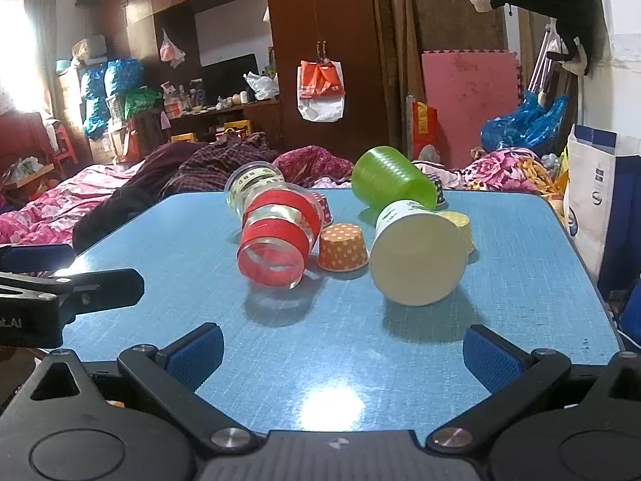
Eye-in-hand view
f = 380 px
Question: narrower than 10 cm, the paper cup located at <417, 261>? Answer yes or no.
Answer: yes

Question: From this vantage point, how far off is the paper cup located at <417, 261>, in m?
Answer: Maybe 0.257 m.

